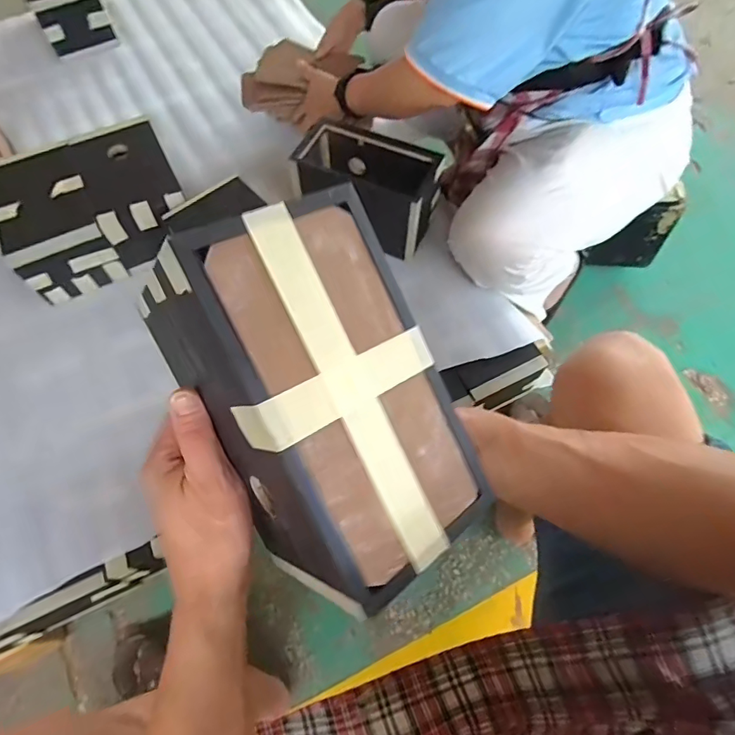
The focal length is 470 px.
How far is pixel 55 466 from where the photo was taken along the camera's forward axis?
618mm

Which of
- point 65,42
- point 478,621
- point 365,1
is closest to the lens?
point 478,621

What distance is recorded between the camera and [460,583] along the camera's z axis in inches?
32.42

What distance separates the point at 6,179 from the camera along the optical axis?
0.731 metres

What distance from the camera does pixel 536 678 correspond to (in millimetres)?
419

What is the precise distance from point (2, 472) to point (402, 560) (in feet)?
2.046

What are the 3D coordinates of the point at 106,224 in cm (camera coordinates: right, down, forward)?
(-39.8, -21.7, 70.3)

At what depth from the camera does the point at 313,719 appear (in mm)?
433

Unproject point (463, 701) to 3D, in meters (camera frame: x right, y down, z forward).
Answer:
(0.092, 0.319, 0.447)

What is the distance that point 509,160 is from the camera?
75.1 centimetres

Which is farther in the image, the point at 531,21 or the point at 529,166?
the point at 529,166

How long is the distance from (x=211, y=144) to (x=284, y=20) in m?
0.485

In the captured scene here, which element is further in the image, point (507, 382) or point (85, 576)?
point (507, 382)

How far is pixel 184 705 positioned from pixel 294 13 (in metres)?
1.432

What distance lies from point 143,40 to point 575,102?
101.9 cm

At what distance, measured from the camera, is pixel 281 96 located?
899mm

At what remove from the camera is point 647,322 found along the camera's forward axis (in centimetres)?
117.5

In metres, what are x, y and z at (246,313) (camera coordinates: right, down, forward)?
(-0.059, -0.026, 0.228)

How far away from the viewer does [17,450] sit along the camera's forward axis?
2.055 feet

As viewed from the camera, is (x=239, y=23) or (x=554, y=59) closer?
(x=554, y=59)

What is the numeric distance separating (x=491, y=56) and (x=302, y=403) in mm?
630

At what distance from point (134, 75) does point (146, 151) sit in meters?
0.450

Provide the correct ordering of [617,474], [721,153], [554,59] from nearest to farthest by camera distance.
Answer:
[617,474]
[554,59]
[721,153]
